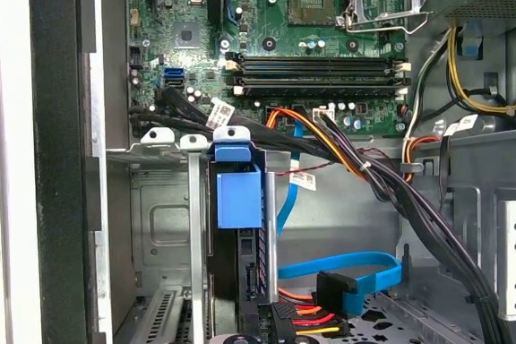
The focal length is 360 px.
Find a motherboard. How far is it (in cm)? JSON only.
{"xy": [249, 36], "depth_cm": 31.0}
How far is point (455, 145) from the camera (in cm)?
25.9
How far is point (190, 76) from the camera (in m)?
0.30
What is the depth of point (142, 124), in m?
0.29
